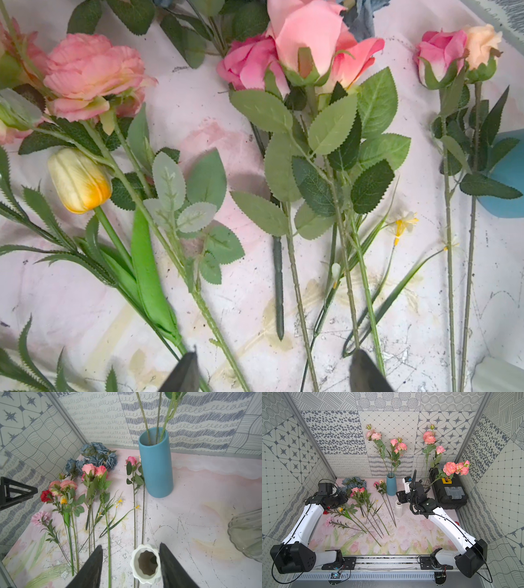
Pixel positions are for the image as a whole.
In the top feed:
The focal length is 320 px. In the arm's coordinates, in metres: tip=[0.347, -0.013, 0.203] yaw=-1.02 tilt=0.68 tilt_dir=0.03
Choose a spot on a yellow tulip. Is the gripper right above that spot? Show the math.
Yellow tulip: at (79, 181)
Spot straight below the gripper: (196, 284)
Gap right in the image: about -0.080 m
Gap up in the image: about 0.070 m
Image right, in the arm's axes = (cos(yaw), sin(yaw)) = (cos(-1.02), sin(-1.02)) = (0.523, -0.852)
Image up, in the arm's axes = (-sin(yaw), cos(yaw)) = (0.852, 0.523)
Move = gap right * image right + gap up * image up = -0.080 * (0.523, -0.852) + 0.070 * (0.852, 0.523) = (0.018, 0.105) m
Goal = tip + move = (0.347, -0.013) + (0.018, 0.105) = (0.365, 0.092) m
Length of the move = sqrt(0.018^2 + 0.105^2) = 0.107 m
Lined up (within 0.02 m)? 0.107 >= 0.02, so no
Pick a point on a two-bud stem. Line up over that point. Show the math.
Two-bud stem: at (457, 49)
Spot straight below the gripper: (196, 284)
Gap right in the image: about 0.258 m
Gap up in the image: about 0.212 m
Image right, in the arm's axes = (cos(yaw), sin(yaw)) = (cos(-1.02), sin(-1.02)) = (0.523, -0.852)
Image up, in the arm's axes = (-sin(yaw), cos(yaw)) = (0.852, 0.523)
Move = gap right * image right + gap up * image up = 0.258 * (0.523, -0.852) + 0.212 * (0.852, 0.523) = (0.316, -0.109) m
Goal = tip + move = (0.347, -0.013) + (0.316, -0.109) = (0.663, -0.122) m
Length of the move = sqrt(0.316^2 + (-0.109)^2) = 0.334 m
Lined up before the move (within 0.02 m)? 0.334 >= 0.02, so no
